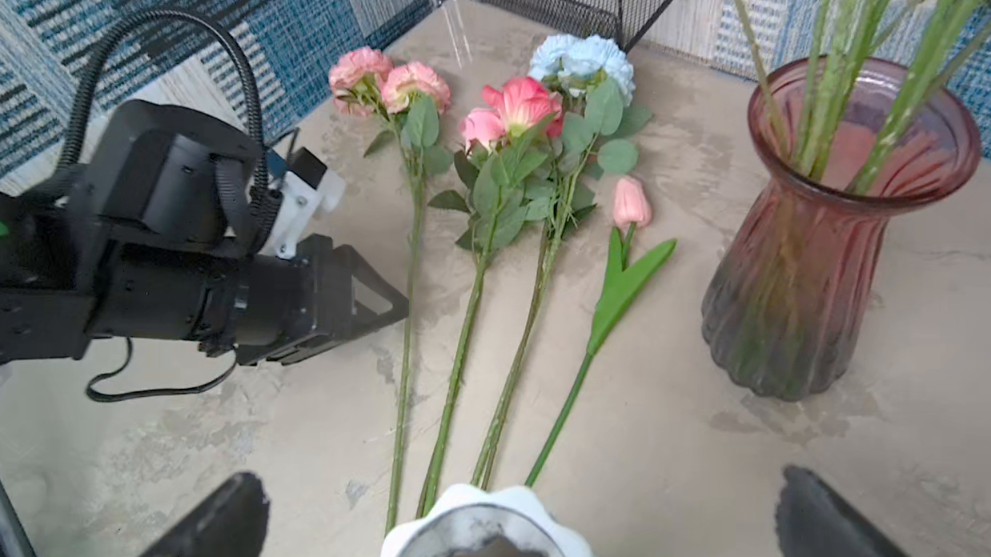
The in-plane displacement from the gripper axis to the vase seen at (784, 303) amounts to 15.9 cm right and 11.2 cm down.
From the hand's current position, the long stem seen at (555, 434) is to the right.
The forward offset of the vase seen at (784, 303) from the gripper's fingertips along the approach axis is 21.1 cm.
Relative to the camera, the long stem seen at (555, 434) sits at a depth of 40.6 cm.
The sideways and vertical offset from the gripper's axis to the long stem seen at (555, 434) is 2.2 cm right and 23.7 cm down.
